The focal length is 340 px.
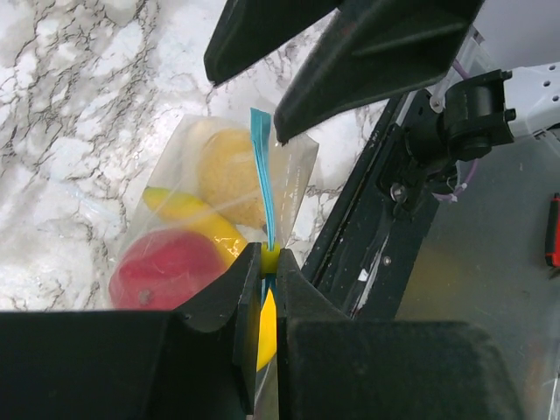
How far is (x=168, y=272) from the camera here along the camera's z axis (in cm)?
19.4

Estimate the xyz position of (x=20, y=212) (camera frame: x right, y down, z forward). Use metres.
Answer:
(-0.220, -0.002, 0.285)

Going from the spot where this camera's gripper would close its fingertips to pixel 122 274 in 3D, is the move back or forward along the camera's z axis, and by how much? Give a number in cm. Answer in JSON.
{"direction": "forward", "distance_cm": 4.5}

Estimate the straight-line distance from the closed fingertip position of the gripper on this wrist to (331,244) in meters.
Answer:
0.29

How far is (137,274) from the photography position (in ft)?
0.63

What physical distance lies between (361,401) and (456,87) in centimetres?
46.0

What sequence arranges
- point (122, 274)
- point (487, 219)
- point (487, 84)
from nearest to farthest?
1. point (122, 274)
2. point (487, 84)
3. point (487, 219)

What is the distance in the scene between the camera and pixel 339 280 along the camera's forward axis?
1.386 feet

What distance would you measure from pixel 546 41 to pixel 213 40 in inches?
27.90

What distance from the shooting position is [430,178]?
0.51m

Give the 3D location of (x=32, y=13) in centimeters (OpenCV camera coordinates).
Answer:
(-22.8, -18.3, 31.0)

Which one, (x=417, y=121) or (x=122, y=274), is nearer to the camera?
(x=122, y=274)

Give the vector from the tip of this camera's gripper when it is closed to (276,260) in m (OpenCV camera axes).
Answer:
(0.004, -0.002, -0.027)

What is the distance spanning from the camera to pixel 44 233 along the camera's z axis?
290 mm

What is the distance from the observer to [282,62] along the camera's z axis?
1.408 ft

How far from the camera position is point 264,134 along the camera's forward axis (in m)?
0.14

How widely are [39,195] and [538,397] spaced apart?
2.508 feet

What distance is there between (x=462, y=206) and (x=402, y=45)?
0.49 m

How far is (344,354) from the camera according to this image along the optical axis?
30mm

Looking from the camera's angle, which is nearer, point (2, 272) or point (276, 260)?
point (276, 260)

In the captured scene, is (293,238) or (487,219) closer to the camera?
(293,238)

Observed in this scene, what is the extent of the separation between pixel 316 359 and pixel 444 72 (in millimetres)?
147

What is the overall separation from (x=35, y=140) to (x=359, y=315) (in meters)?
0.39

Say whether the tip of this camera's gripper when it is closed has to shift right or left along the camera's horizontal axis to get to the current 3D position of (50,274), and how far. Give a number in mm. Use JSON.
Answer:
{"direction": "left", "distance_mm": 191}

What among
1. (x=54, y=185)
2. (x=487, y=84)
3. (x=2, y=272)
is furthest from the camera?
(x=487, y=84)

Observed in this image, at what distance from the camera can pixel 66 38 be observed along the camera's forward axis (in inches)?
12.62

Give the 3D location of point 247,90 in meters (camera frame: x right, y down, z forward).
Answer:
(-0.041, -0.145, 0.401)
